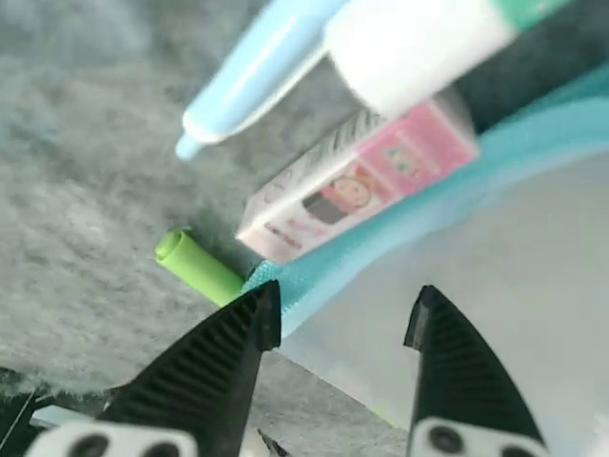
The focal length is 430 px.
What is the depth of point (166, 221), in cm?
12.2
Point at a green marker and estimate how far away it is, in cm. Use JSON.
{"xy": [178, 252], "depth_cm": 12.0}
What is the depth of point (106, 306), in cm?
16.8
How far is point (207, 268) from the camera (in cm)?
12.6
